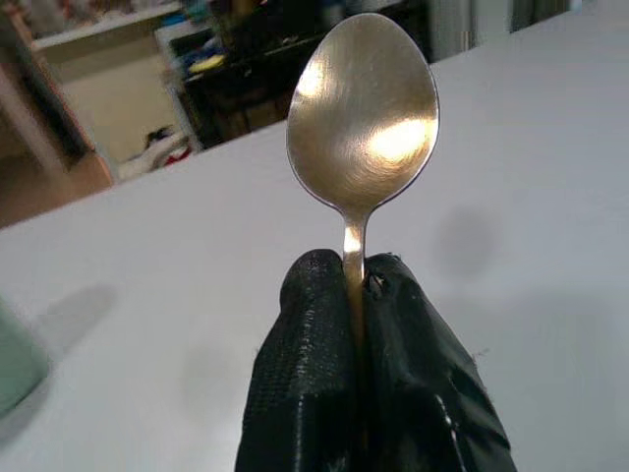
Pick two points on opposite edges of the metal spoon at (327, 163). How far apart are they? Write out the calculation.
Actual size ~ 3.6 cm
Opposite edges: (287, 148), (401, 191)
Size in the image = sqrt((401 - 287)**2 + (191 - 148)**2) = 122 px
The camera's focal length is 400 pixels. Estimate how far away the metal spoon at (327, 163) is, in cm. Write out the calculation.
Distance from the camera = focal length * actual size / size in the image = 400 * 3.6 / 122 = 11.8 cm
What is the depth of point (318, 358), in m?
0.063
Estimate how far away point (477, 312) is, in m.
0.249
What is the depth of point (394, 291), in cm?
8.0
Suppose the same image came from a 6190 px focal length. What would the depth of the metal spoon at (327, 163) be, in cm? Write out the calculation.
Distance from the camera = focal length * actual size / size in the image = 6190 * 3.6 / 122 = 182.7 cm
